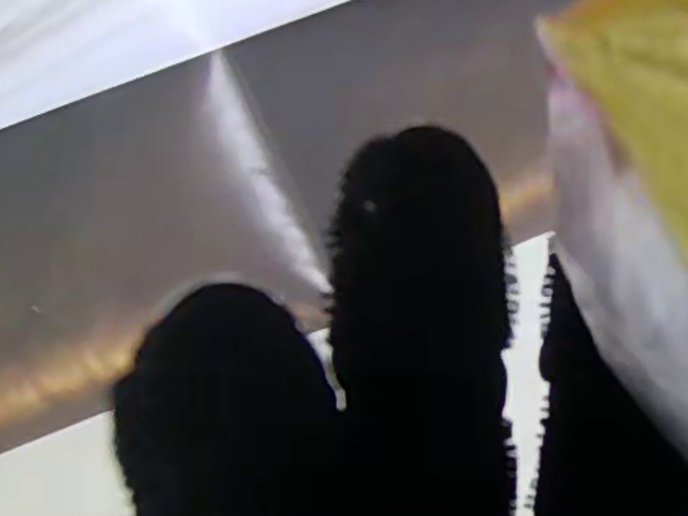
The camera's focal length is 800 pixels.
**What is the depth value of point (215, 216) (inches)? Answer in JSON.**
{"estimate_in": 21.5}

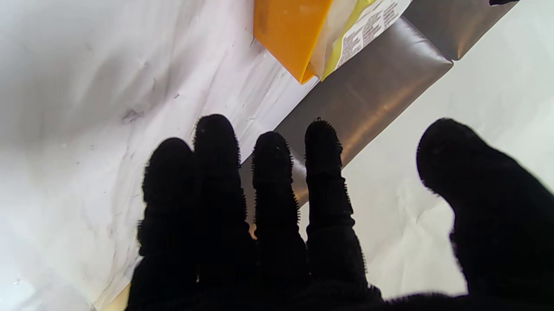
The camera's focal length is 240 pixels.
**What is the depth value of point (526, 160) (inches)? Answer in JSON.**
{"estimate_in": 19.0}

